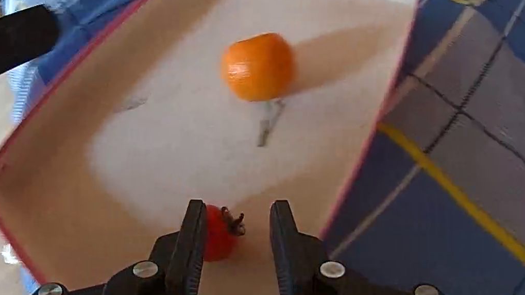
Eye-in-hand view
> After spinning the image a full circle, would the tray near 140,129 lie left or right of centre?
left
> In pixel coordinates where y counts downward from the top row, which of the orange near 257,66 or the small red tomato near 225,229 has the larger y value?
the small red tomato
